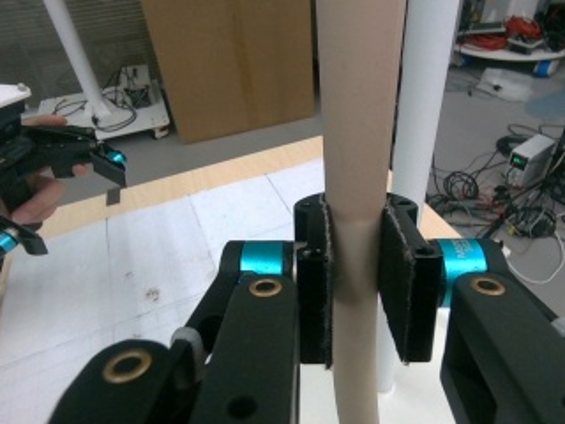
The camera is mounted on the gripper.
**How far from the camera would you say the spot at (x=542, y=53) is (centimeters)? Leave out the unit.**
238

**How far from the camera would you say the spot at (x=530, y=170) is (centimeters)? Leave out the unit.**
148

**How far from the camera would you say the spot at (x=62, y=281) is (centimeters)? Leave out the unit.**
51

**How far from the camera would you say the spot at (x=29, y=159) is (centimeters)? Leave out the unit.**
37

